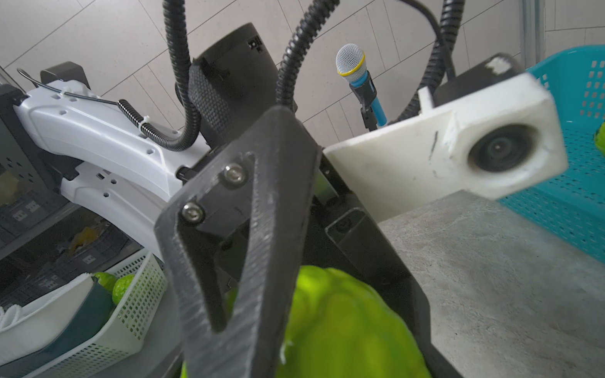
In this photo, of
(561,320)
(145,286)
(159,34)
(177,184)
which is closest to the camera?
(177,184)

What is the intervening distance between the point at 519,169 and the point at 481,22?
695 millimetres

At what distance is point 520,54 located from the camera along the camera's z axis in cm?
62.6

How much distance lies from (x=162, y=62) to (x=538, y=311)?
74.1cm

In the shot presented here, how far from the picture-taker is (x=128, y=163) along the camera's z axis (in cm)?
24.2

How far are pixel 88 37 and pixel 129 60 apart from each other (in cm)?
7.8

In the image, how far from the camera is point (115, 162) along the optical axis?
246mm

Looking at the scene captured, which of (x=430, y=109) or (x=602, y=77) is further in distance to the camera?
(x=602, y=77)

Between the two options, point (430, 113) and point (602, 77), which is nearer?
point (430, 113)

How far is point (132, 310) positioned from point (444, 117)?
0.685 metres

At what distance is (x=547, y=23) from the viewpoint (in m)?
0.570

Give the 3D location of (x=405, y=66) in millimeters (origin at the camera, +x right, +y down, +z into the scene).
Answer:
(244, -267, 624)

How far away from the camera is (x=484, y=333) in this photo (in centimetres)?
28.4

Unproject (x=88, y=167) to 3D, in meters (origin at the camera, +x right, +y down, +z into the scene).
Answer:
(-0.254, -0.023, 0.309)

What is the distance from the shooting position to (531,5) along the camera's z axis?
0.567m

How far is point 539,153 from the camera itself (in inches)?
3.41

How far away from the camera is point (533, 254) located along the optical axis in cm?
32.0
